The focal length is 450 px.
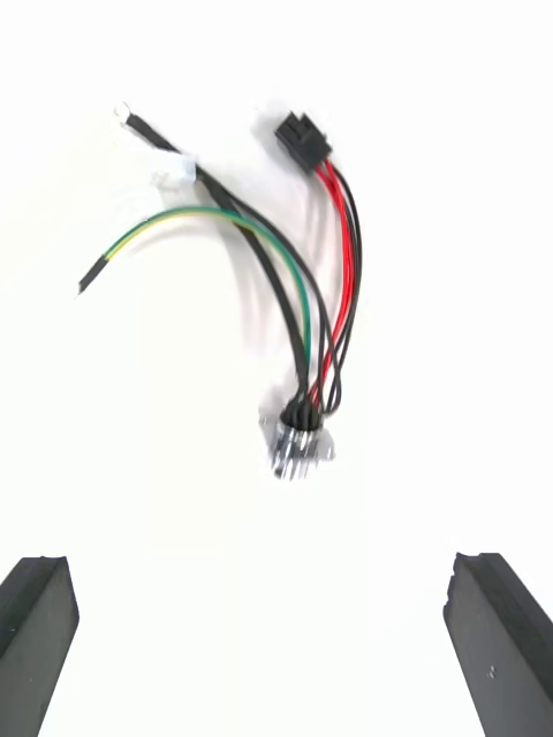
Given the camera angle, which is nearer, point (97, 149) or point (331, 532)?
point (97, 149)

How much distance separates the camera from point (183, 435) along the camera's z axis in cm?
21.9

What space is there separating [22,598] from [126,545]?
0.507 feet

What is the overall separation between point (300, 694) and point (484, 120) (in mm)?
316

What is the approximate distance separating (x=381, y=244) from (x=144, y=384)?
131 mm

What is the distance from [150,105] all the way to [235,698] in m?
0.303

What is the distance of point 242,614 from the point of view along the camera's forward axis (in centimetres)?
23.8

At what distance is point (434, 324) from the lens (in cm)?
22.6

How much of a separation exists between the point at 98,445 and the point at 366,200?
0.566 ft

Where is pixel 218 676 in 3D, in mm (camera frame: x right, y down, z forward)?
(-29, 168, 242)

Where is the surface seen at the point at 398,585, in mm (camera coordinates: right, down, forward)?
(69, 120, 246)

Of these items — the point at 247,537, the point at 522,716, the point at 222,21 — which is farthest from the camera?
the point at 247,537

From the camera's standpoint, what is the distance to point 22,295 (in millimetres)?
201

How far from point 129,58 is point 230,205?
0.075 meters

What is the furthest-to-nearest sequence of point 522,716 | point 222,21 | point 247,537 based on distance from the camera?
1. point 247,537
2. point 222,21
3. point 522,716

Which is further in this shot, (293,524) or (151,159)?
(293,524)

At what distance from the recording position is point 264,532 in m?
0.232

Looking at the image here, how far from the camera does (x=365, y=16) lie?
20.1 cm

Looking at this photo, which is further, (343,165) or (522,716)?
(343,165)

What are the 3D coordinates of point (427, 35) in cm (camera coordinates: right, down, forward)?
(7.1, -15.2, 20.5)

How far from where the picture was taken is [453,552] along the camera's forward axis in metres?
0.247

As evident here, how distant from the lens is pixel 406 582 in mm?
246

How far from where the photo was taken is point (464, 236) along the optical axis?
22.1 cm
